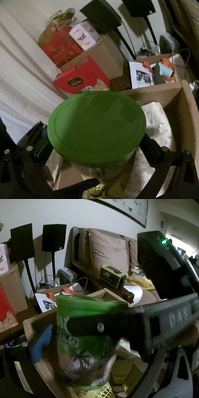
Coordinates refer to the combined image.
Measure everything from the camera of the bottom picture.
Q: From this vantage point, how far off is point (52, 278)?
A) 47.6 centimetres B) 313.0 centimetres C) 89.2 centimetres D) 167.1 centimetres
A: C)
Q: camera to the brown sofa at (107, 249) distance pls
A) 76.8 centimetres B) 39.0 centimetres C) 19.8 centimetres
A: A)
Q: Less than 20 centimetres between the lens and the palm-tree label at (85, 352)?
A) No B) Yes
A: B)
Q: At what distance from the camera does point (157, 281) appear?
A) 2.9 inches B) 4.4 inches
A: B)
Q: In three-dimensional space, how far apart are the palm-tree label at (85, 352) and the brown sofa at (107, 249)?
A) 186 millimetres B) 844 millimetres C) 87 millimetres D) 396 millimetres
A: B)
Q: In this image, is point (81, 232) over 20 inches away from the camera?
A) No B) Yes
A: B)
